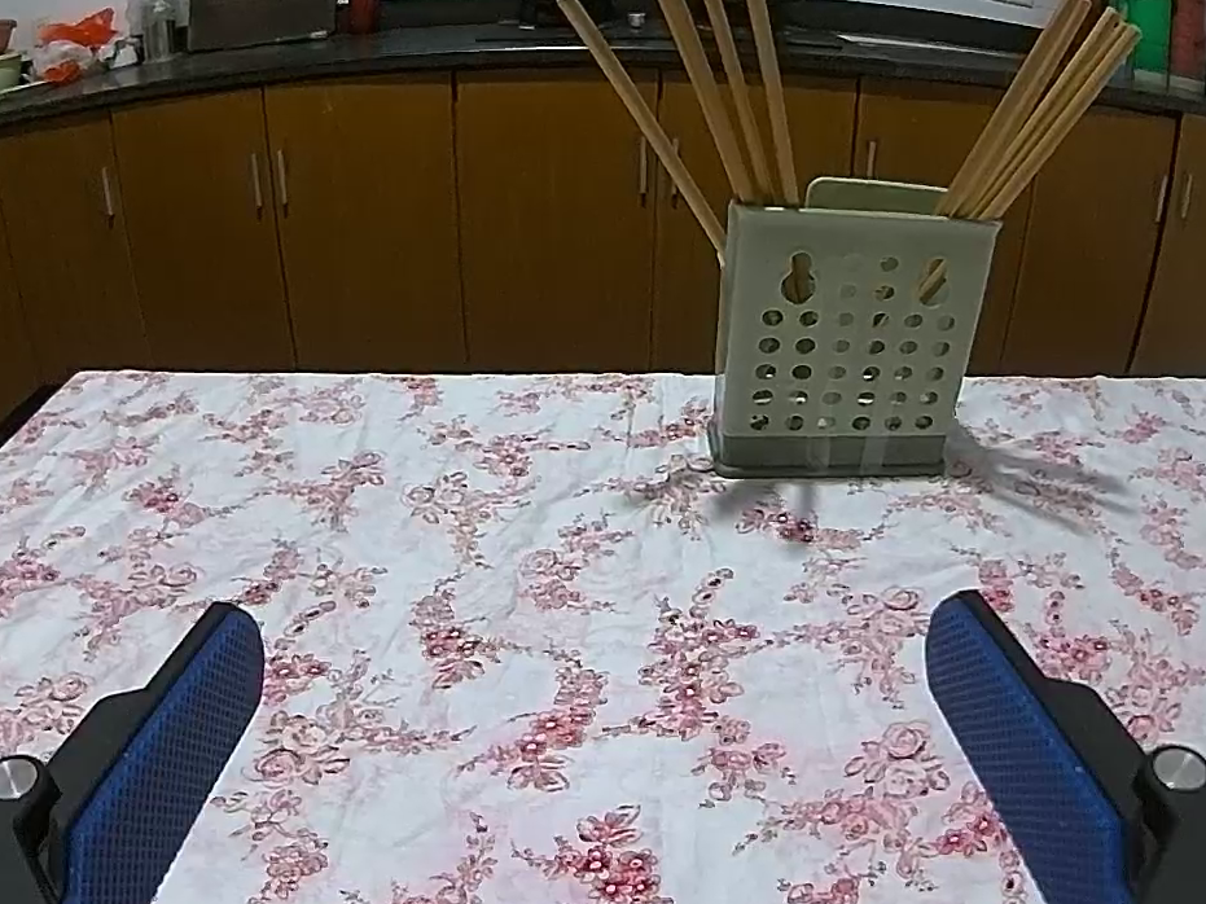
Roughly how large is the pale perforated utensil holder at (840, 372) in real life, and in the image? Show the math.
Real size: about 15.7 cm
Edges: (841, 475), (866, 180)
Size in pixels = sqrt((866 - 841)^2 + (475 - 180)^2) = 296 px
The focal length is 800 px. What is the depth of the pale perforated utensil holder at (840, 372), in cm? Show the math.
Depth = focal length * real size / size in pixels = 800 * 15.7 / 296 = 42.4 cm
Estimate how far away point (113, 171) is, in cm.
145.7
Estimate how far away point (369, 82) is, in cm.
139.6
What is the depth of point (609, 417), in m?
0.467
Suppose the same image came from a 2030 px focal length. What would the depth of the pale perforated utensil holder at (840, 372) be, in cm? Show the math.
Depth = focal length * real size / size in pixels = 2030 * 15.7 / 296 = 107.7 cm
